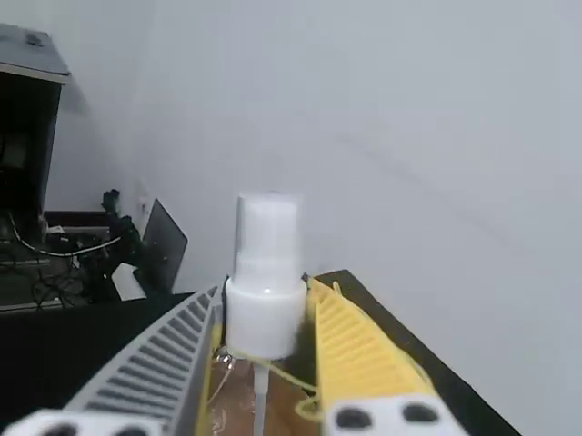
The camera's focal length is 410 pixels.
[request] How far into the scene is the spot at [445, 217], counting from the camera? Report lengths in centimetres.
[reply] Approximately 67 centimetres.
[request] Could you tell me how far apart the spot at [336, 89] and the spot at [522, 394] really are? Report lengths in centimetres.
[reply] Roughly 60 centimetres in a straight line.
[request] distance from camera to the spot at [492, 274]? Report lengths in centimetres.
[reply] That's 62 centimetres.
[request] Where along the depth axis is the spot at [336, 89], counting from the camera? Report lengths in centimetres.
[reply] 79 centimetres or so.
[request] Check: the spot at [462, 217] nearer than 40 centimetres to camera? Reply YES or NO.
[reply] NO
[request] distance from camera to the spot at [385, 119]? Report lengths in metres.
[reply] I'd say 0.72 metres.
